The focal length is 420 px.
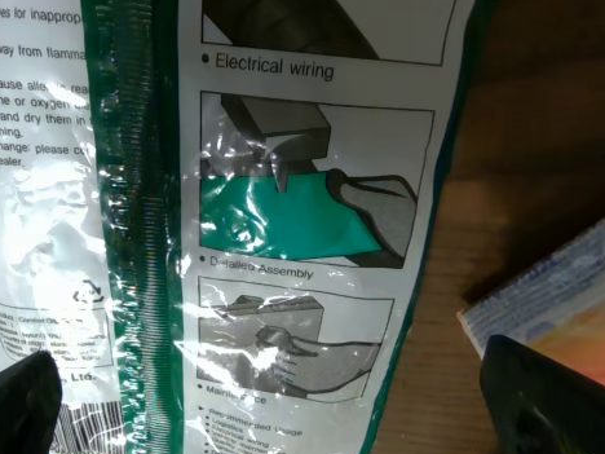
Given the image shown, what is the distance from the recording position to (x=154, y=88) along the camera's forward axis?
86 millimetres

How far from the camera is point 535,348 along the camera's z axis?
0.107 m

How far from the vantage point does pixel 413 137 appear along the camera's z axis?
95 mm

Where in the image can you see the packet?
[277,410]

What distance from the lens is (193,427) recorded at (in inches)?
5.24

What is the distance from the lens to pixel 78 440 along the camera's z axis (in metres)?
0.135

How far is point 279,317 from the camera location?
4.47 inches

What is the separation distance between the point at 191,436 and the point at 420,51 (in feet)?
0.426

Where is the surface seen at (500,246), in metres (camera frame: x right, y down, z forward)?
(0.054, 0.005, 0.121)

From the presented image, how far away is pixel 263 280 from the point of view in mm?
108

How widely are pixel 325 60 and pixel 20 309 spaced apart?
0.105 metres

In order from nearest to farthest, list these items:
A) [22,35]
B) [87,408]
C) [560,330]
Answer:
1. [22,35]
2. [560,330]
3. [87,408]

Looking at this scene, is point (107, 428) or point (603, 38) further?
point (107, 428)

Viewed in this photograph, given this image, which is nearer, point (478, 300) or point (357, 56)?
point (357, 56)

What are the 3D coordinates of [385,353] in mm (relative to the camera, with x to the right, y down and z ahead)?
(23, 36, 121)

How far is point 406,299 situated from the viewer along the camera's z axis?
114 millimetres
